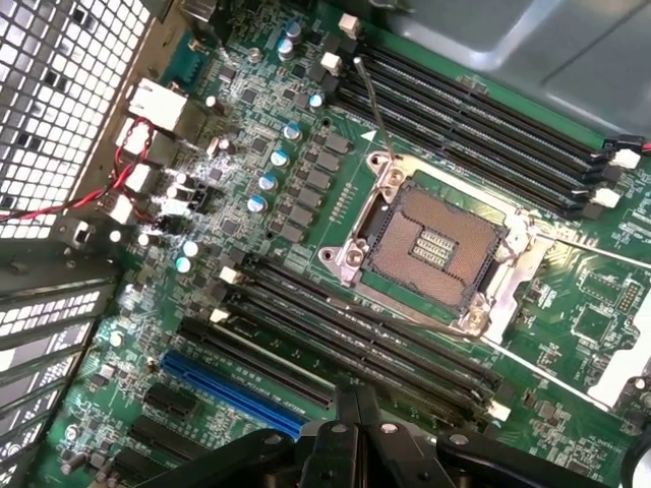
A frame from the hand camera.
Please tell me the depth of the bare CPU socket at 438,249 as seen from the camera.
20.9 cm
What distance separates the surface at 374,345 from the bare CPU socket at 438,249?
6.0 cm
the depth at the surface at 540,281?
20.8 cm
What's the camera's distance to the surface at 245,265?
21.2 cm
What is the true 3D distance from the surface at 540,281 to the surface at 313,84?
15.8 cm
